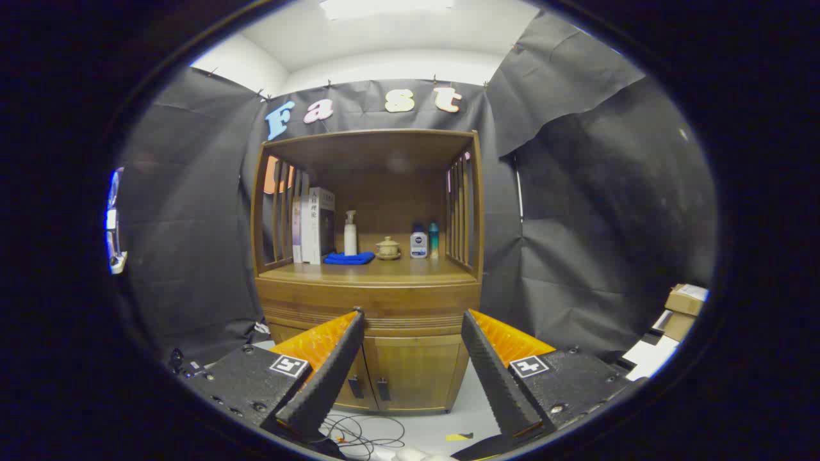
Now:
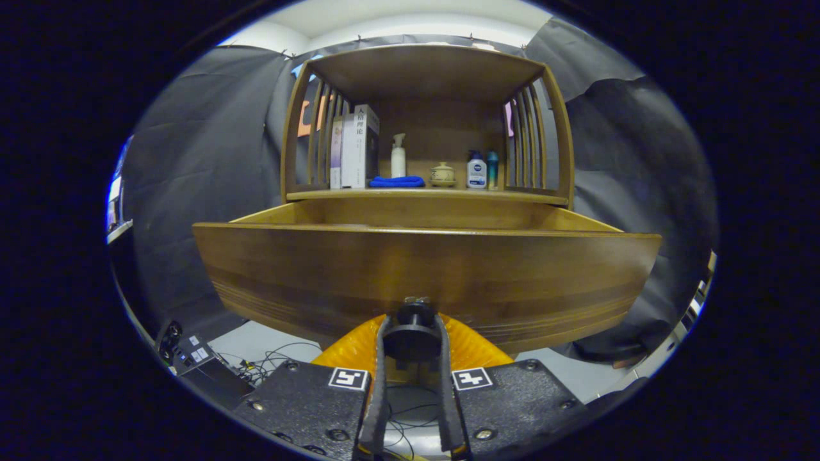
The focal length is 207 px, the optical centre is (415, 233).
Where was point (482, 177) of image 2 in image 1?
[422, 248]
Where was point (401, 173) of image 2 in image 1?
[352, 248]
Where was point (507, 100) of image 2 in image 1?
[448, 168]
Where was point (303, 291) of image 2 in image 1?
hidden
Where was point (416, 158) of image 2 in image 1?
[366, 231]
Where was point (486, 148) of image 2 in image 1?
[429, 218]
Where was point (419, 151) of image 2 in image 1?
[370, 223]
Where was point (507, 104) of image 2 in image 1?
[448, 171]
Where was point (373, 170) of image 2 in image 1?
[329, 245]
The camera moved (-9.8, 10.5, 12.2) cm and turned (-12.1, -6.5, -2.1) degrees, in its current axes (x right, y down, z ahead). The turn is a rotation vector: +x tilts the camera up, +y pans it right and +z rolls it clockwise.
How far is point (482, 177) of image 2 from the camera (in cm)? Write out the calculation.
In image 1: (422, 248)
Lens distortion: too large to triangulate
Depth ≈ 60.3 cm
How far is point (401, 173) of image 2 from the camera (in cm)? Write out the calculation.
In image 1: (352, 248)
Lens distortion: too large to triangulate
Depth ≈ 61.7 cm
